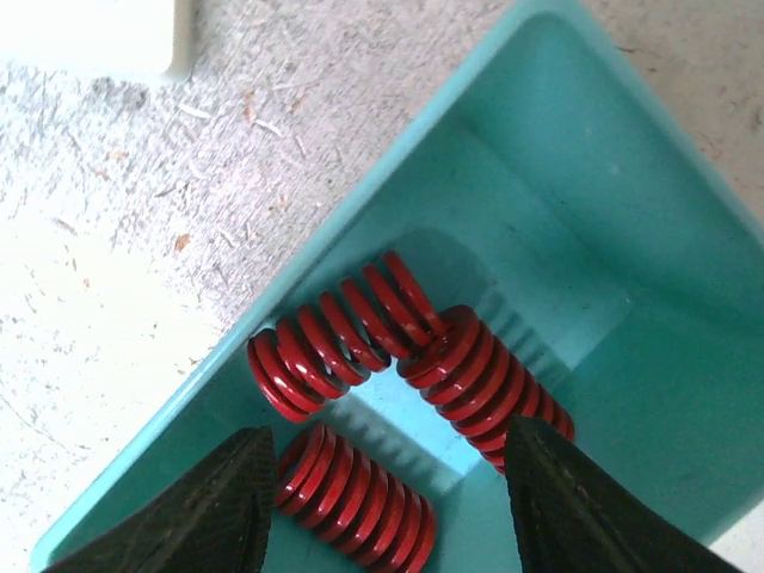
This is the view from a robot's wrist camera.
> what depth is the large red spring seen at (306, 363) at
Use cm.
12.9cm
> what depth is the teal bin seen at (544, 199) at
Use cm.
14.9cm
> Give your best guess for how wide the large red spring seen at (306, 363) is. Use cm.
2.7cm
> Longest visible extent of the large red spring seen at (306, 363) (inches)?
2.1in
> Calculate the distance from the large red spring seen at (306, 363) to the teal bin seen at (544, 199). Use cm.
9.1cm
